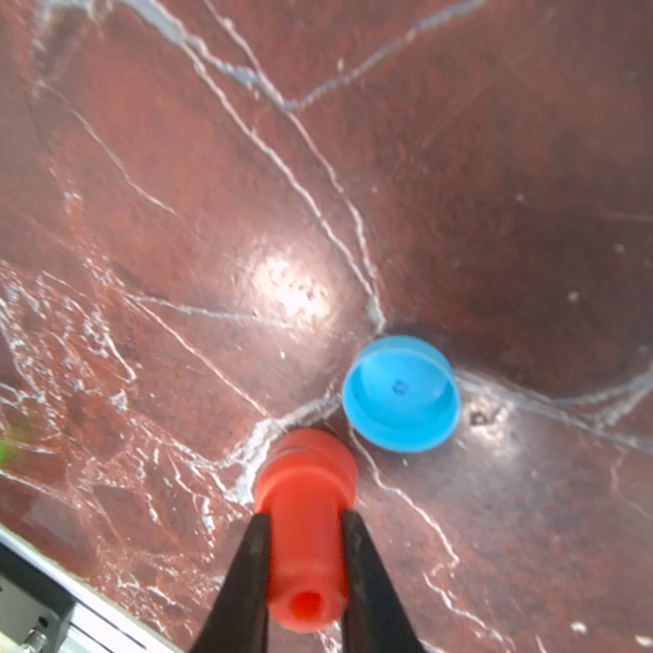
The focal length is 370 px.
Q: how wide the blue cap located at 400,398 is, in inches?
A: Somewhere near 1.1 inches.
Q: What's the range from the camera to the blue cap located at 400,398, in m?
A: About 0.092 meters.
